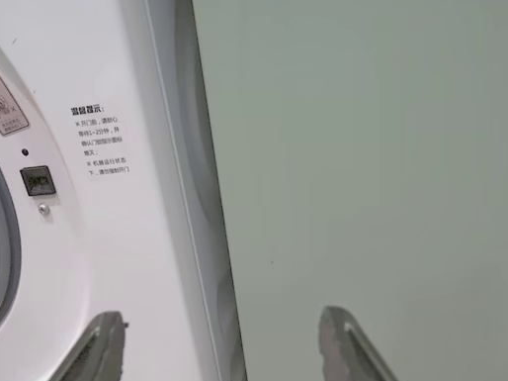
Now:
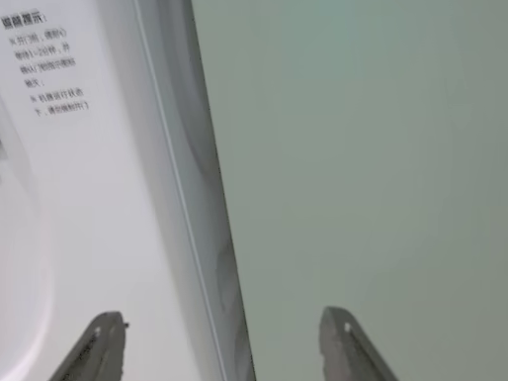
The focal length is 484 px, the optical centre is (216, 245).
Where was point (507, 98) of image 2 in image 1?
[429, 171]
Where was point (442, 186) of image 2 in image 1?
[387, 232]
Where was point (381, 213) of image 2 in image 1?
[343, 251]
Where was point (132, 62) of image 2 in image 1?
[162, 140]
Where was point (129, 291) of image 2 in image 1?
[147, 311]
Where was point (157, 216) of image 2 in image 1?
[175, 250]
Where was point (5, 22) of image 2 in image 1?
[73, 110]
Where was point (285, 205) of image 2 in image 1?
[271, 244]
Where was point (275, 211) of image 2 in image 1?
[264, 248]
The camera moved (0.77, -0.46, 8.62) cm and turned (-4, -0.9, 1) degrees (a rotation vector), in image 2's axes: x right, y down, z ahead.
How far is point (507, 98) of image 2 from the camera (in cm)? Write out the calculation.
Same point in image 1: (429, 171)
Lens distortion: small
Without the rotation = (429, 171) rotated by (4, 0.9, -1) degrees = (439, 131)
Parallax in x = 439 - 507 = -68 px
Pixels from centre = 439 - 216 = 223 px
Depth = (focal length * move right - pixels from centre * move ahead) / parallax = (484 * 0.77 - 223 * 8.62) / (-68) = (372.68 - 1922.26) / (-68) = -1549.58 / (-68) = 22.8 cm
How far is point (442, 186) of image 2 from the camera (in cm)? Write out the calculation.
Same point in image 1: (387, 232)
Lens distortion: small
Without the rotation = (387, 232) rotated by (4, 0.9, -1) degrees = (396, 195)
Parallax in x = 396 - 442 = -46 px
Pixels from centre = 396 - 216 = 180 px
Depth = (focal length * move right - pixels from centre * move ahead) / parallax = (484 * 0.77 - 180 * 8.62) / (-46) = (372.68 - 1551.6) / (-46) = -1178.92 / (-46) = 25.6 cm
